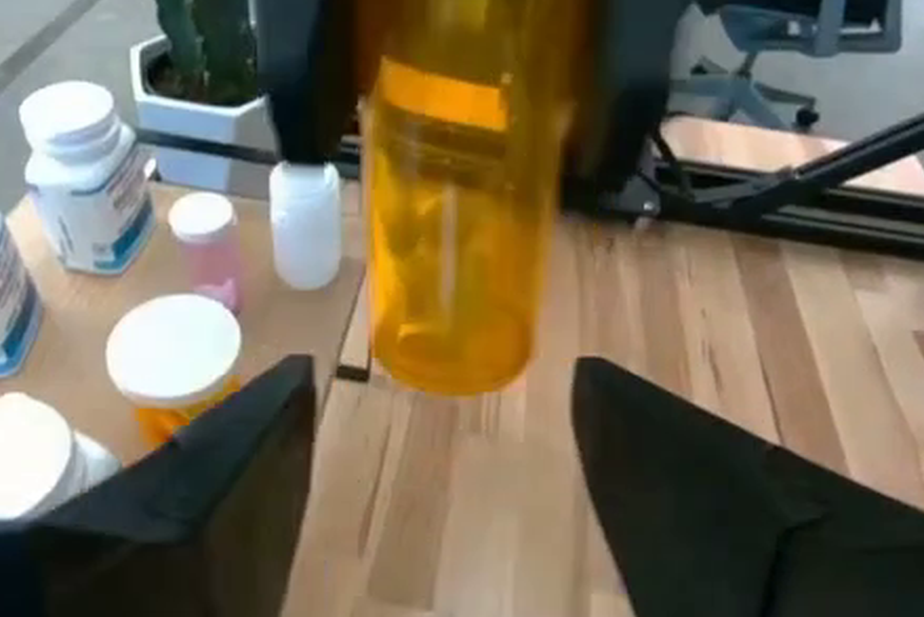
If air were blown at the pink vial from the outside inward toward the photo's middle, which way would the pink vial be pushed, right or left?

right

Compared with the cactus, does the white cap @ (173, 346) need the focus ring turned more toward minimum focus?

yes

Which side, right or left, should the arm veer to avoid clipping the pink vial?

right

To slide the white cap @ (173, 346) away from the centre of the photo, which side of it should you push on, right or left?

right

